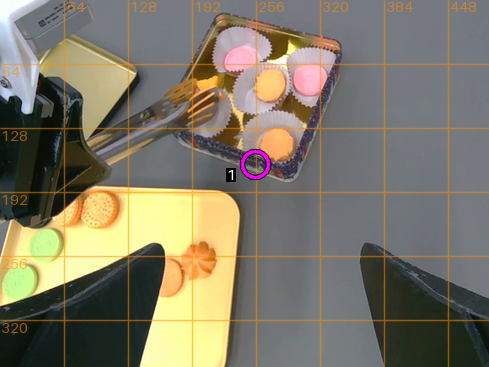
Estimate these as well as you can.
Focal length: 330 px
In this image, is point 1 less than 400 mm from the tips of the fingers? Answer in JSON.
{"estimate": true}
